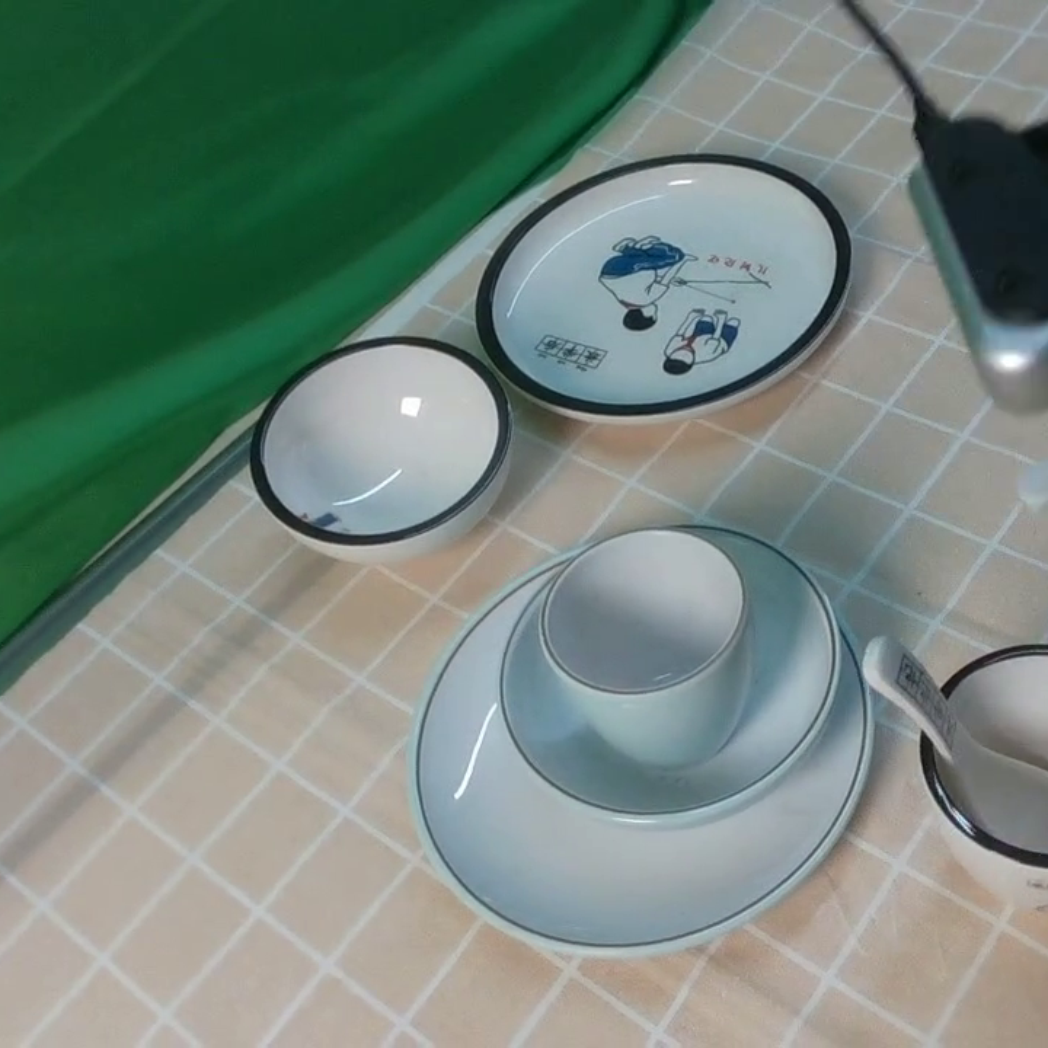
1. Quick one: is the bowl seen at <383, 424> under 20 centimetres wide? True or false?
true
2. Which one is farther, camera-wise: the black-rimmed cup seen at <1044, 696> or the pale plate seen at <663, 293>?
the pale plate
3. What's the distance from my viewpoint to the bowl seen at <383, 424>? No need to be exact.
60 centimetres
